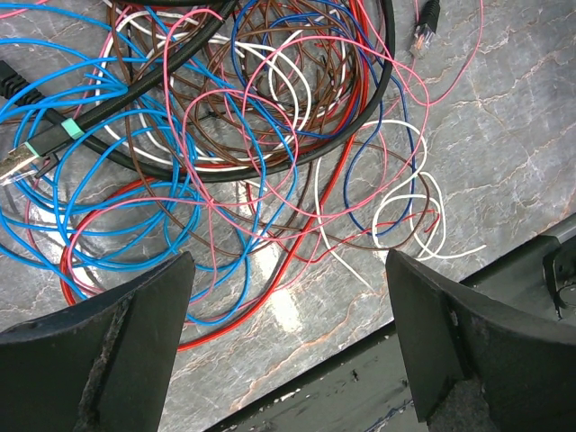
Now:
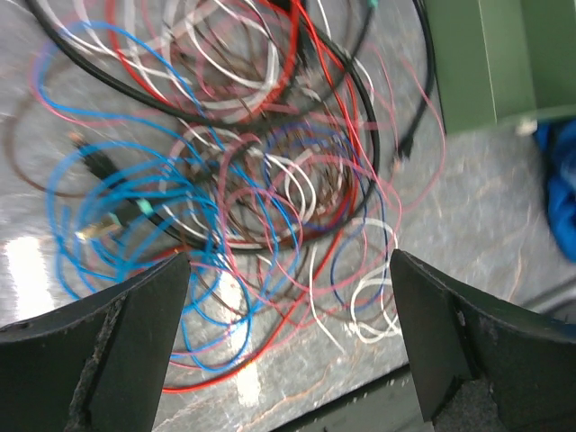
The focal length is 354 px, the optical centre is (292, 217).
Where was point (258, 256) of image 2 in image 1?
[247, 182]
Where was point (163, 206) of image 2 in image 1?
[102, 126]
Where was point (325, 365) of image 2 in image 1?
[347, 303]
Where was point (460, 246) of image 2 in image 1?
[506, 144]
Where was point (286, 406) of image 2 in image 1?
[305, 353]
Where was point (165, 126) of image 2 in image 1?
[85, 13]
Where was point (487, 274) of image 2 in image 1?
[540, 176]
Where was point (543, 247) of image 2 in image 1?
out of view
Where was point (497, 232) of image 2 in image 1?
[553, 122]
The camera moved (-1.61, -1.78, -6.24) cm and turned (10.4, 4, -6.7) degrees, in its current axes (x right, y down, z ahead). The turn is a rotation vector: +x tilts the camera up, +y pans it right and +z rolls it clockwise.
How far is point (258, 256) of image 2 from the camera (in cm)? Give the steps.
Match in image 1: (247, 182)
Lens distortion: small
With the camera's turn undone = (247, 182) rotated by (-10.4, -4, 6.7) degrees = (222, 240)
Shift in x = 222 - 258 = -36 px
Pixels from centre = 222 - 292 = -70 px
Depth = (focal length * move right - pixels from centre * move ahead) / shift = (354 * (-1.61) - (-70) * (-6.24)) / (-36) = (-569.94 - 436.8) / (-36) = -1006.74 / (-36) = 28.0 cm
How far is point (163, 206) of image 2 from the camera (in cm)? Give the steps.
Match in image 1: (102, 126)
Lens distortion: small
With the camera's turn undone = (102, 126) rotated by (-10.4, -4, 6.7) degrees = (85, 167)
Shift in x = 85 - 163 = -78 px
Pixels from centre = 85 - 292 = -207 px
Depth = (focal length * move right - pixels from centre * move ahead) / shift = (354 * (-1.61) - (-207) * (-6.24)) / (-78) = (-569.94 - 1291.68) / (-78) = -1861.62 / (-78) = 23.9 cm
